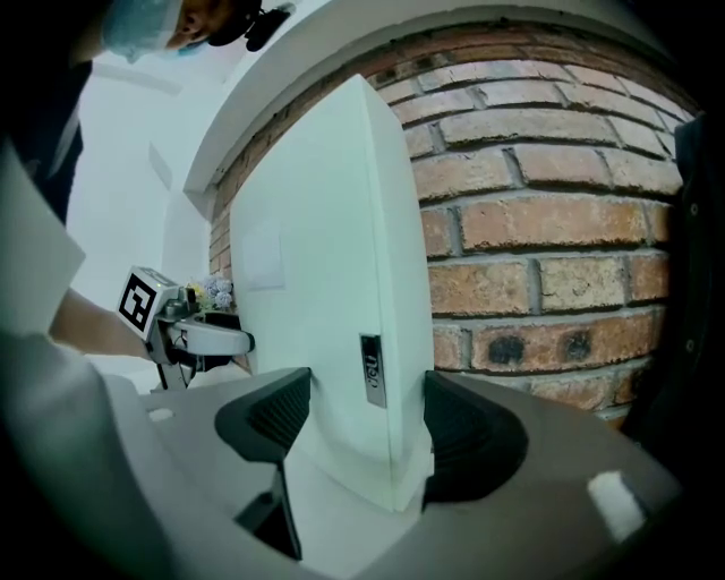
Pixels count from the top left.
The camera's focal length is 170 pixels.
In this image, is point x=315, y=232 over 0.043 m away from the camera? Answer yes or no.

yes

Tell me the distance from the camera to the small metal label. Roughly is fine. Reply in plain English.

It's about 0.07 m away.

